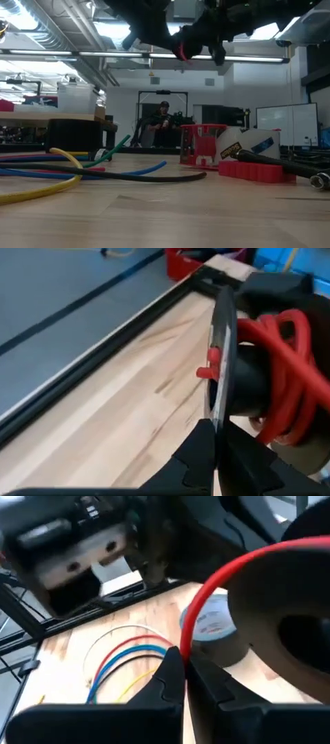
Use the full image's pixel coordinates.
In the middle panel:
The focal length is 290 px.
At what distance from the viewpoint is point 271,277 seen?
145 mm

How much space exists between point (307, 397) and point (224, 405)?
3.4cm

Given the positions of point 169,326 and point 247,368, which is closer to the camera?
point 247,368

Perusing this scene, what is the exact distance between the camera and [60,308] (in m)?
1.919

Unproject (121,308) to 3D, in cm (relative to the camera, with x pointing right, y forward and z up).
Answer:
(-28.0, 193.8, 42.0)

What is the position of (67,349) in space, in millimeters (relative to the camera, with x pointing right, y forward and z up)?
(-549, 1658, 123)

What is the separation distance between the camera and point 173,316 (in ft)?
1.814

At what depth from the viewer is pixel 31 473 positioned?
34.1 centimetres

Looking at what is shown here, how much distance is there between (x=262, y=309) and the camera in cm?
15.0

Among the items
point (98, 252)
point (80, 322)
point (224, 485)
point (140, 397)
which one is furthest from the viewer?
point (98, 252)

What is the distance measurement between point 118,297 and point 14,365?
819 millimetres

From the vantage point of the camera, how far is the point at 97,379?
442mm

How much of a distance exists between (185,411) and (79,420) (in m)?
0.146

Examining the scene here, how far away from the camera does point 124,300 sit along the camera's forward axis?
1.994 meters

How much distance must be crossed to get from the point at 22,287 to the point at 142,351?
1.914m

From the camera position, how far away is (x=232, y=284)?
0.607 metres

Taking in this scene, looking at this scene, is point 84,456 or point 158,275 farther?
point 158,275
